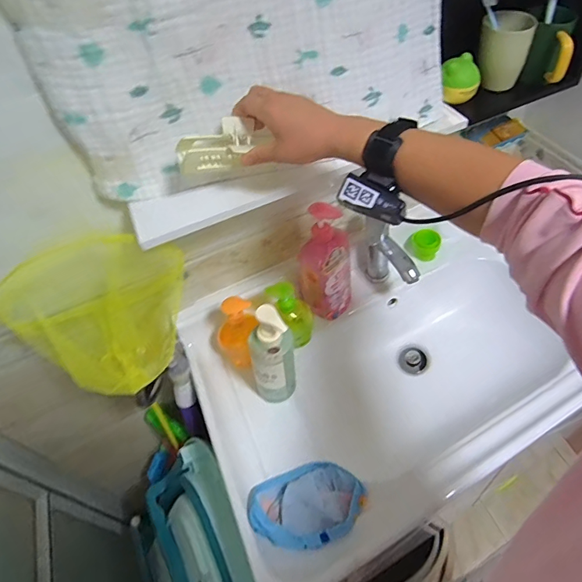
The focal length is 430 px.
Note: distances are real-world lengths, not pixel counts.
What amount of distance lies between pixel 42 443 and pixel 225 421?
1.657 feet

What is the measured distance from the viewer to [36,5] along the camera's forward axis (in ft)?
1.334

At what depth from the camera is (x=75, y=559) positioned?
1116 millimetres

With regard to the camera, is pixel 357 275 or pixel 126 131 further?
pixel 357 275

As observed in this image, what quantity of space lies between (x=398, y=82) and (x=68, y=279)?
20.64 inches

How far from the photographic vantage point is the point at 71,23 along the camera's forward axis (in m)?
0.425

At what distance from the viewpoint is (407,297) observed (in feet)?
2.996

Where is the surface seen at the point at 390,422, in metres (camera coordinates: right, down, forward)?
(0.215, 0.269, 0.922)

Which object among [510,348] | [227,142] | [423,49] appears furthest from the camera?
[510,348]

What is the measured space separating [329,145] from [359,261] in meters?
0.479

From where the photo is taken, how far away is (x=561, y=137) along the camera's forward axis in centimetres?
75.1

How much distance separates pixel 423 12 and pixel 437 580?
3.706 feet

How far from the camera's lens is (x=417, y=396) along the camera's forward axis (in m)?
0.924

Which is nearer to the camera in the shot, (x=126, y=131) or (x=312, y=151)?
(x=312, y=151)

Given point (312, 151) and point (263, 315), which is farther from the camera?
point (263, 315)

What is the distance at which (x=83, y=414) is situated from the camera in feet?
3.671

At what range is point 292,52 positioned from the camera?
1.632 ft

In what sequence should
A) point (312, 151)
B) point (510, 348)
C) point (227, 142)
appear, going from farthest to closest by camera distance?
point (510, 348)
point (227, 142)
point (312, 151)

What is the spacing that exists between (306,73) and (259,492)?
59.2cm

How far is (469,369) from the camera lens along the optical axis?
2.933ft

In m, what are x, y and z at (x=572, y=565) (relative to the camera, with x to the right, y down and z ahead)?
(0.161, 0.153, 0.244)

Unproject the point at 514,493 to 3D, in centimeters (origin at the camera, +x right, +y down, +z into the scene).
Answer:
(69.8, 61.8, 133.3)

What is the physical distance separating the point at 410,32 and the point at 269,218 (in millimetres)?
386
